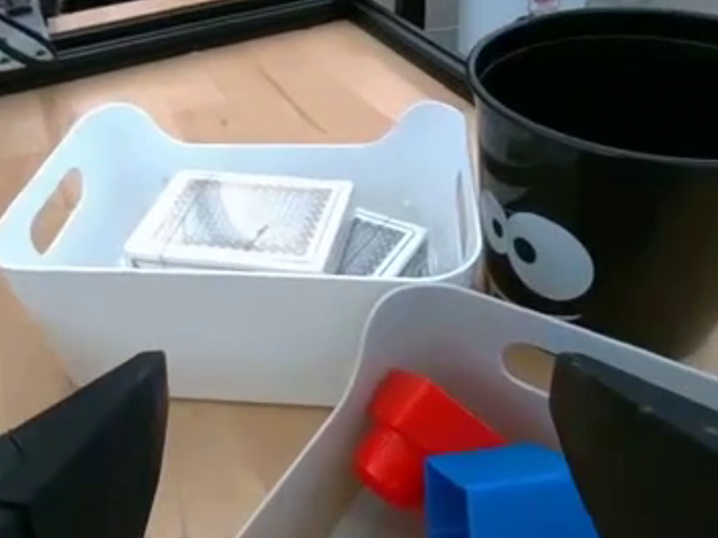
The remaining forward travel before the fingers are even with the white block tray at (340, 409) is 8.5cm.
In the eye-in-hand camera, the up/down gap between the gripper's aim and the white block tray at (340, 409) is 6.1cm down.
